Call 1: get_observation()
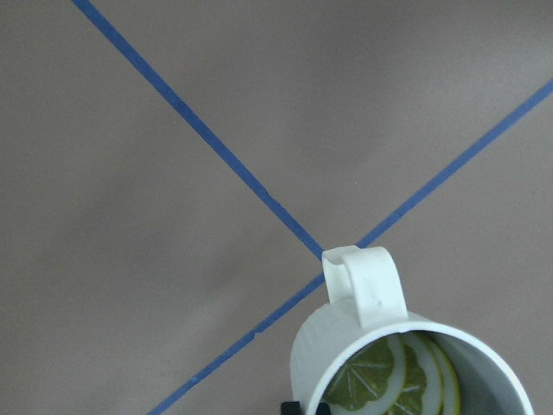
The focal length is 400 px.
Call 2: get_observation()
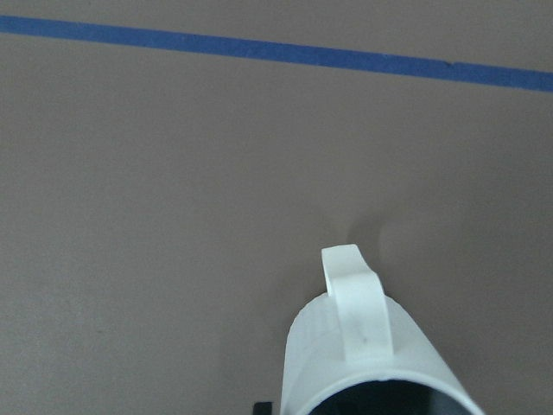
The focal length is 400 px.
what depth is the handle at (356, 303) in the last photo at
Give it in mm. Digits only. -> 157
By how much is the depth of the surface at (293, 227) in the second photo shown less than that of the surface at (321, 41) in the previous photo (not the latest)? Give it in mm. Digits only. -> 94
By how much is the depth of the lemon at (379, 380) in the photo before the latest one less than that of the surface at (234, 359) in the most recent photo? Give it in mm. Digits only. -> 64
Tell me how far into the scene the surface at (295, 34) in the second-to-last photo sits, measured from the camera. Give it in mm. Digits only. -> 323
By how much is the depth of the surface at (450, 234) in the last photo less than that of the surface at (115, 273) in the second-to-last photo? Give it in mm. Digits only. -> 148
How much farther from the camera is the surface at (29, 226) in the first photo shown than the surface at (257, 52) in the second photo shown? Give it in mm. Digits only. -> 131
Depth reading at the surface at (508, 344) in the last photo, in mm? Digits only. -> 227
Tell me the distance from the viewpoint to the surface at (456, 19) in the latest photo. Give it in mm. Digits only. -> 208
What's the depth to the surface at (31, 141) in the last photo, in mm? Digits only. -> 244
